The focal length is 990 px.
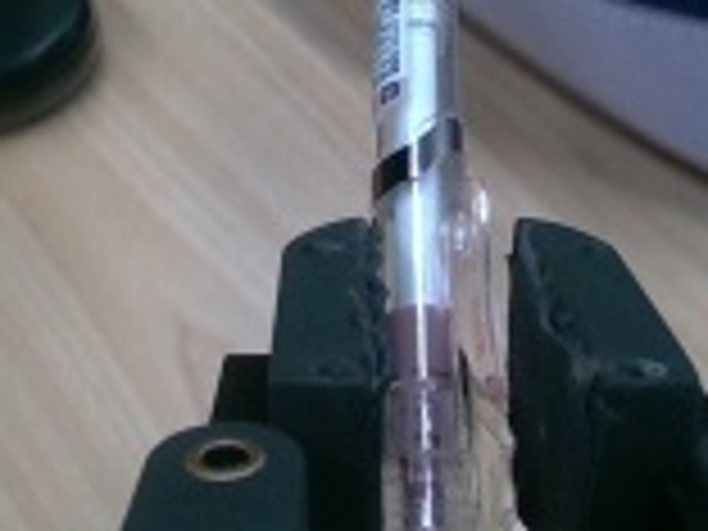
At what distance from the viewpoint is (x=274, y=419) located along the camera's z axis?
76 mm

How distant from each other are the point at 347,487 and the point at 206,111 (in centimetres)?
14.3

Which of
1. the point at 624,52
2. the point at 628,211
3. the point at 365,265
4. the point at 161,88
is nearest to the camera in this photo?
the point at 365,265

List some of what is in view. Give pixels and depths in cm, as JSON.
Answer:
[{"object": "pen", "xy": [415, 129], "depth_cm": 12.1}]

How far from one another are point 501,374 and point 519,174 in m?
0.10

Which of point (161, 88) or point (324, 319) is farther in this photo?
point (161, 88)

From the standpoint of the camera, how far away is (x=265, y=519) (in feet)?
0.21

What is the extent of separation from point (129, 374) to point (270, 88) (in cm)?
7.3

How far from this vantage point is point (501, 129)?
20.5 cm

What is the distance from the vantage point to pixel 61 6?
20.1 cm

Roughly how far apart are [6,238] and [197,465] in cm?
13.1

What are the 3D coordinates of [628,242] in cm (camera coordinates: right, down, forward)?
(5.2, -0.4, 18.7)

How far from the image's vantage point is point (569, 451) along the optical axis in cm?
7.9

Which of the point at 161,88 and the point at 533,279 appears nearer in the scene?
the point at 533,279

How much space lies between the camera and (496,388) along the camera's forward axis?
10.3 cm

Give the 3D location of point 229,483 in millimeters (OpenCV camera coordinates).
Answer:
(-9, 15, 69)

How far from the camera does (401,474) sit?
9.6 centimetres

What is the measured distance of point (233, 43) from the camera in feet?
0.72
